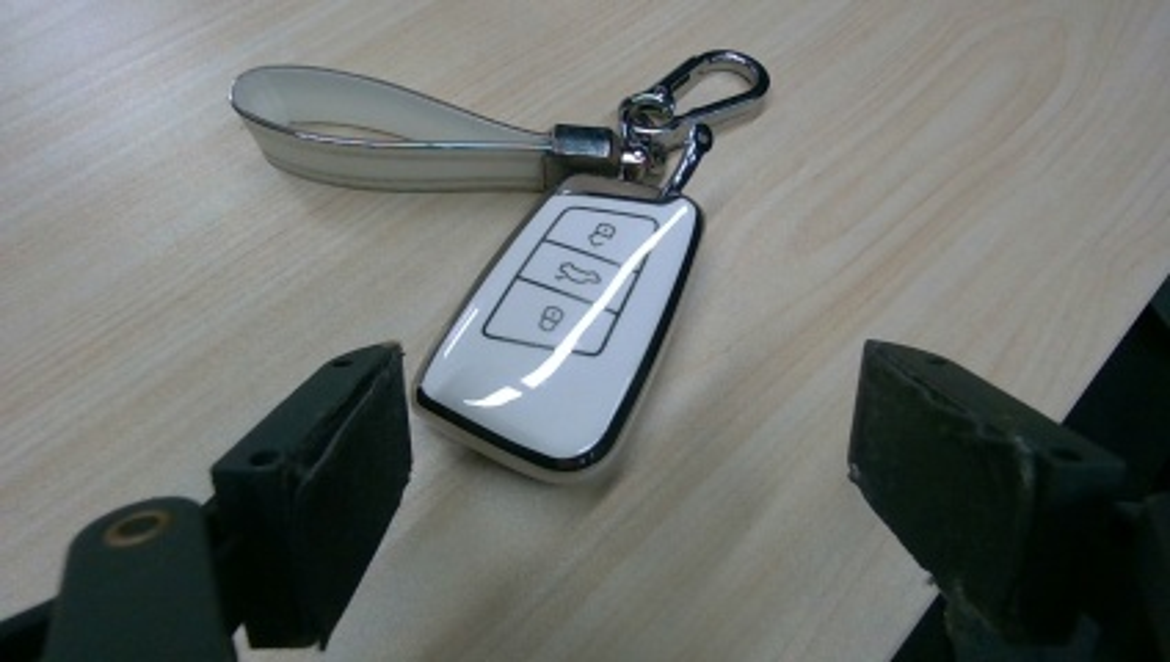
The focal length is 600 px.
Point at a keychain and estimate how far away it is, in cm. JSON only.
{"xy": [539, 365], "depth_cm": 11.1}
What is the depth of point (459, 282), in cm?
13.4
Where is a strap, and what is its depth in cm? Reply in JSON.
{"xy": [329, 103], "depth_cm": 15.0}
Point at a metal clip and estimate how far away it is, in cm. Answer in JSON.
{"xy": [655, 131], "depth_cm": 14.6}
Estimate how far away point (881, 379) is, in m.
0.084
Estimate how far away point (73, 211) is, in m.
0.139
